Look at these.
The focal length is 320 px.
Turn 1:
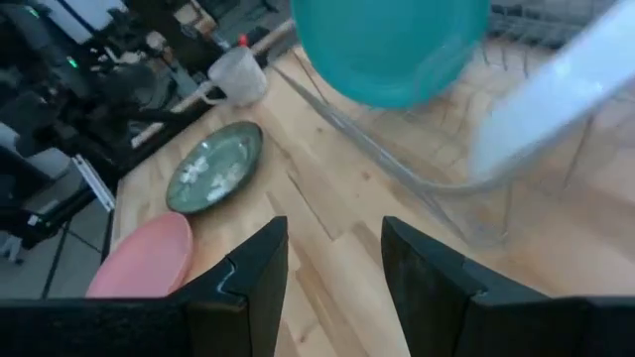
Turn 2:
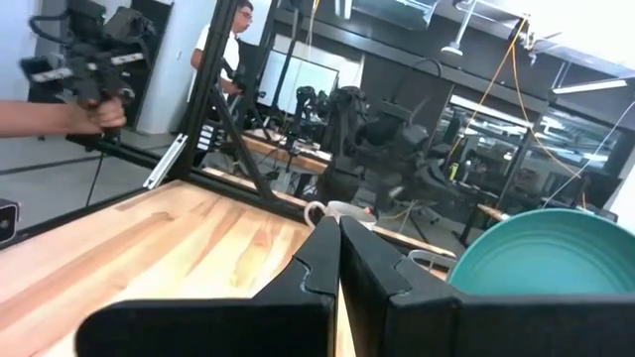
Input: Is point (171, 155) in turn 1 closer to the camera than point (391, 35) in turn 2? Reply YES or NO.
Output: YES
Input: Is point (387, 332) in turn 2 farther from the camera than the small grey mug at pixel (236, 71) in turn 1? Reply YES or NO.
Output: NO
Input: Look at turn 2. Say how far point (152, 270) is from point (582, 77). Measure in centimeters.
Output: 476.2
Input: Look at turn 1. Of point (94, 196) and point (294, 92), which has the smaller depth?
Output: point (294, 92)
